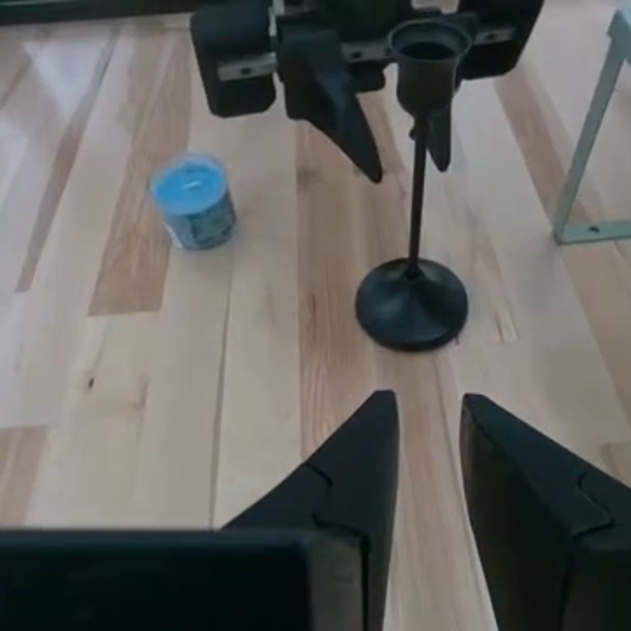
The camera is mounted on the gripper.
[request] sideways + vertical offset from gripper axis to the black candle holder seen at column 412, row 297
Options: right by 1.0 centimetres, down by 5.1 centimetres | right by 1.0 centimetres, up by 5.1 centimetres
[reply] right by 1.0 centimetres, down by 5.1 centimetres
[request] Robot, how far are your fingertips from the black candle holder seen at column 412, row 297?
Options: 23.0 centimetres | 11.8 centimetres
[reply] 23.0 centimetres
